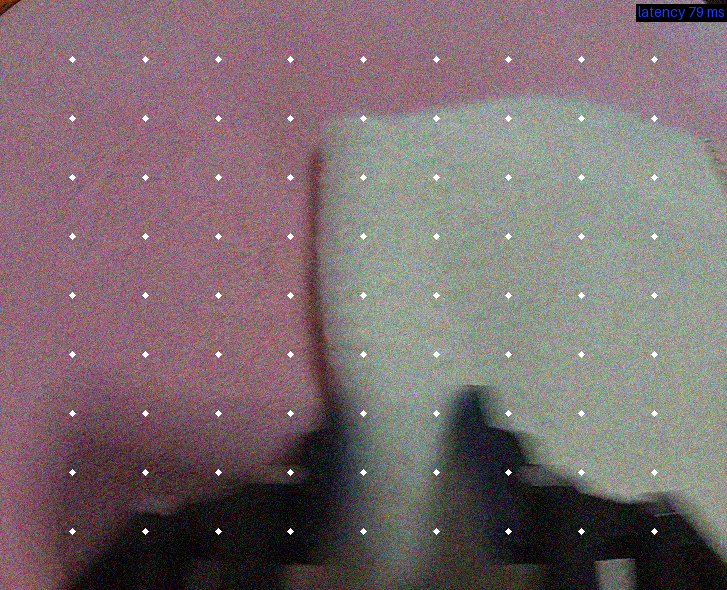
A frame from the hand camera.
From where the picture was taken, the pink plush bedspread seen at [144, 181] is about 13.3 centimetres away.
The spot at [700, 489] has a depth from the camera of 9.7 centimetres.
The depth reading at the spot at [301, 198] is 13.6 centimetres.
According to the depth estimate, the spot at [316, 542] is 6.7 centimetres from the camera.
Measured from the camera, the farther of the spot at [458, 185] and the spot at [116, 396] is the spot at [458, 185].
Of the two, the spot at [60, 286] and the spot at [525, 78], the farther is the spot at [525, 78].
